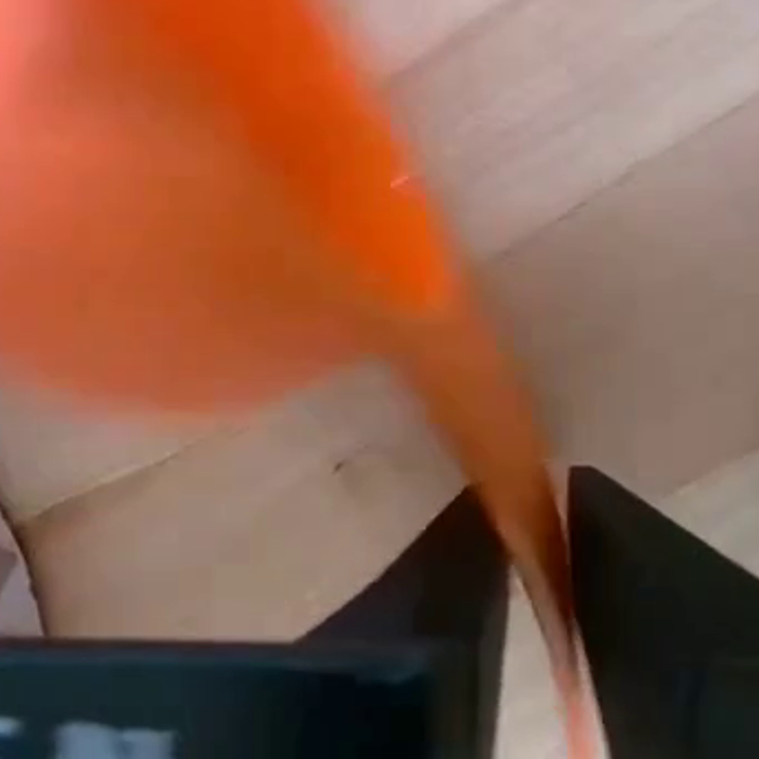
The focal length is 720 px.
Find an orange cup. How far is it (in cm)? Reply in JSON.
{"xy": [133, 164], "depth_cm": 11.6}
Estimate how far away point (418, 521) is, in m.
0.12
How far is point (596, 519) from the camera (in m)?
0.09
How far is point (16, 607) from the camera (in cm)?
12.1
